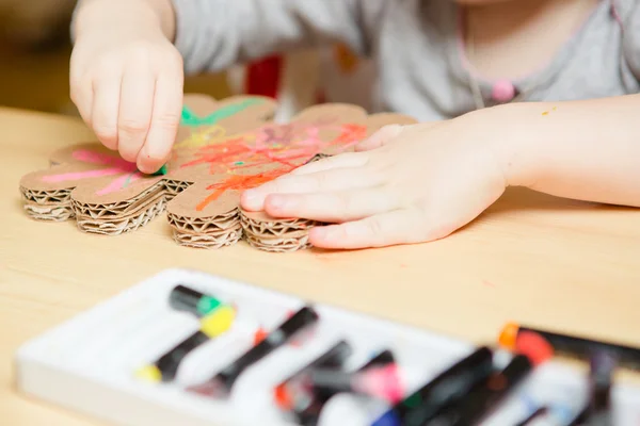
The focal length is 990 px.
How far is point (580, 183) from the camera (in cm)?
54.5
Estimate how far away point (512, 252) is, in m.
0.51
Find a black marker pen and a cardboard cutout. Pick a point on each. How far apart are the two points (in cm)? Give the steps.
Black marker pen: at (258, 351), depth ≈ 41.3 cm
Cardboard cutout: at (200, 175), depth ≈ 56.3 cm
Offset across the image ≈ 9.0 cm
Depth offset = 56.3 - 41.3 = 15.0 cm
Distance = √(offset across the image² + depth offset²) = √(9.0² + 15.0²) = 17.5 cm
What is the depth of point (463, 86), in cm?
74.8
